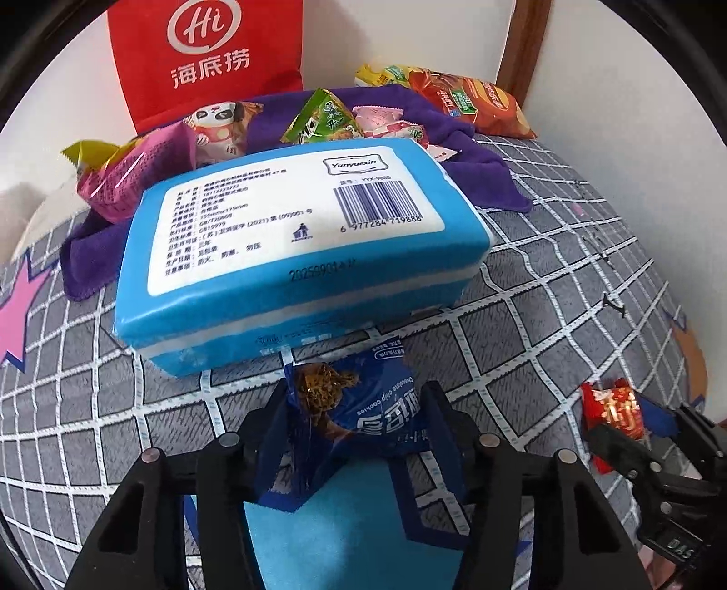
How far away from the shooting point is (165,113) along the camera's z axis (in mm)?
209

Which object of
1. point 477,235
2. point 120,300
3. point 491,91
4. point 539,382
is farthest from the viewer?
point 491,91

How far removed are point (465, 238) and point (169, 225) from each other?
11.4 cm

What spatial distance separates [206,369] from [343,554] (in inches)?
3.97

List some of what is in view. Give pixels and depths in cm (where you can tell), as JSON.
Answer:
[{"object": "blue chocolate chip cookie packet", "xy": [364, 409], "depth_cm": 9.9}, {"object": "orange chips bag", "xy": [473, 105], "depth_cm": 26.0}, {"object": "red paper bag", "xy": [205, 59]}, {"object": "purple cloth", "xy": [477, 168], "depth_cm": 17.1}, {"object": "wooden post", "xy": [527, 46]}, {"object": "blue tissue pack", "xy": [296, 245], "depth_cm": 8.5}]

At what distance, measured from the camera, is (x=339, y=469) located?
0.101 meters

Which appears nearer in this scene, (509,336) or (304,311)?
(304,311)

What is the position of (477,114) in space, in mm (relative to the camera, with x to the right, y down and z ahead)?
(151, -257, 264)

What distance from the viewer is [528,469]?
2.40 inches

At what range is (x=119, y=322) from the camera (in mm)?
71

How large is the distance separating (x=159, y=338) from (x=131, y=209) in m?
0.098

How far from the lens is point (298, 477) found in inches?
3.73

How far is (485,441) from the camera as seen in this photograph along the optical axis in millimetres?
71

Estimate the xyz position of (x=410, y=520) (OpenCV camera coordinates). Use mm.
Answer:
(21, 83, 89)

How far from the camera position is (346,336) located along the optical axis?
0.129 metres

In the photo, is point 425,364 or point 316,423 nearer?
point 316,423

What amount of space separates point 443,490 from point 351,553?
4.7cm

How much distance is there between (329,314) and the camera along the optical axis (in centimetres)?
11.1
